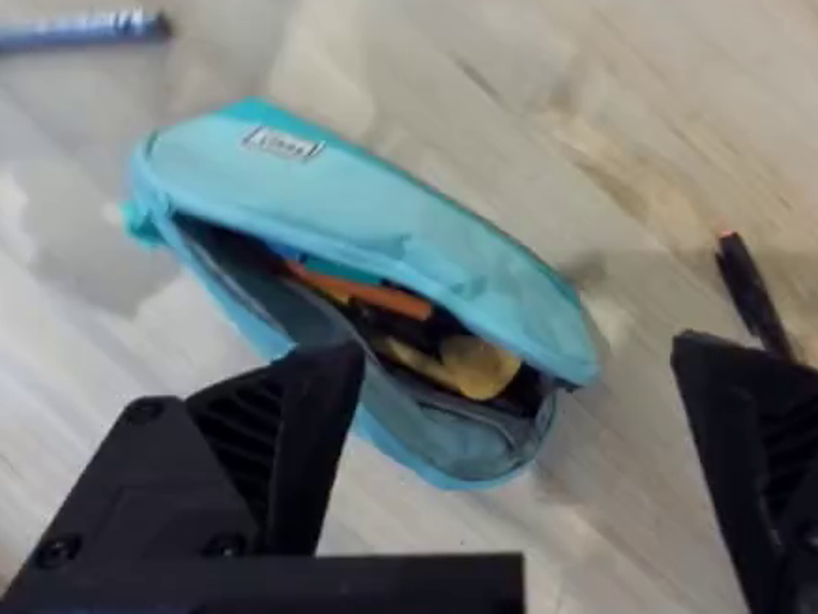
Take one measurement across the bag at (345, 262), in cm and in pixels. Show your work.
Real size ≈ 22.7 cm
Edges: (175, 126), (549, 425)
Apparent size = √((549 − 175)² + (425 − 126)²) = 479 px
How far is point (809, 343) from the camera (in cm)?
35.3
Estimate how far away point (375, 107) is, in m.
0.363
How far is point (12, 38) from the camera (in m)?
0.374
